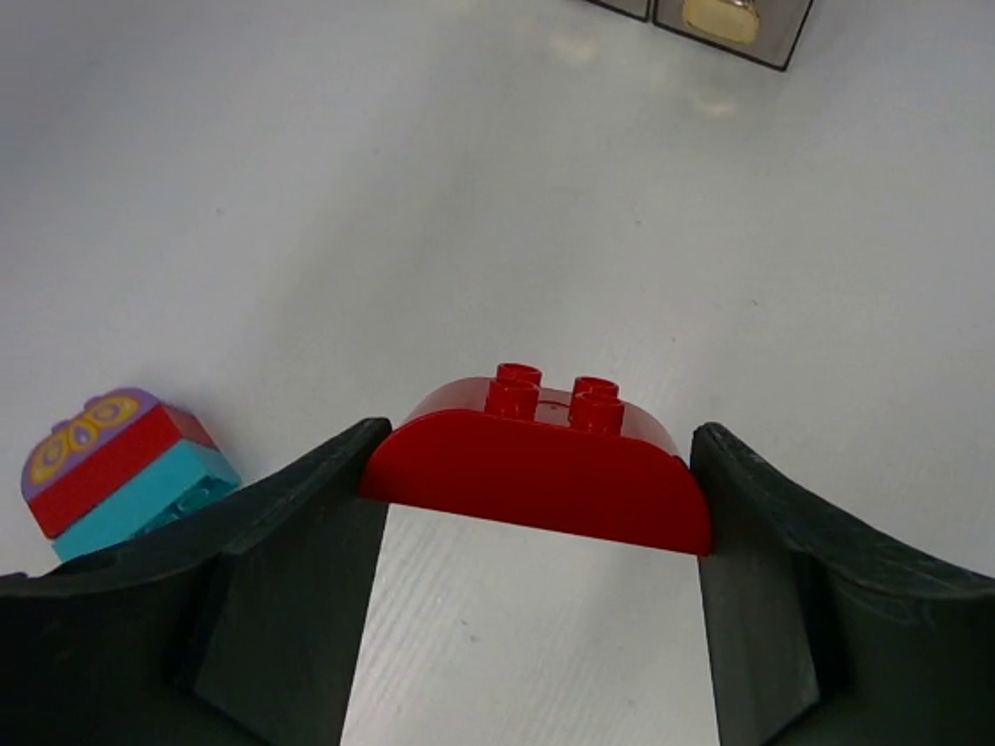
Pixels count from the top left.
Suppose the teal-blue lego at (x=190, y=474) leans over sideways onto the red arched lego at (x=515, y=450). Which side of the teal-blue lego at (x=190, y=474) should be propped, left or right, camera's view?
right
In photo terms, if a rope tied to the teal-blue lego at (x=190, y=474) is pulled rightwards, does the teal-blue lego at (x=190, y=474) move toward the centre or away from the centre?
toward the centre
